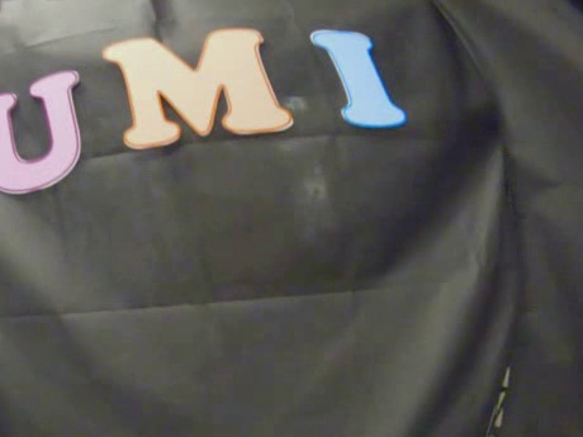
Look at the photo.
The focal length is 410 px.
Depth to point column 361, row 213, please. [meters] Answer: around 0.859 m
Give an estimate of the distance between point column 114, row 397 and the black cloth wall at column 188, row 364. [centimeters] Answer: around 17.7 cm
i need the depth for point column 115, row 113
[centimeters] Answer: around 78.0 cm
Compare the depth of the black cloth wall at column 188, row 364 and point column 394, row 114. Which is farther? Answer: point column 394, row 114
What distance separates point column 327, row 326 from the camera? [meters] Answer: around 0.824 m
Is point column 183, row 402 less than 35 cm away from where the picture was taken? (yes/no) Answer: no
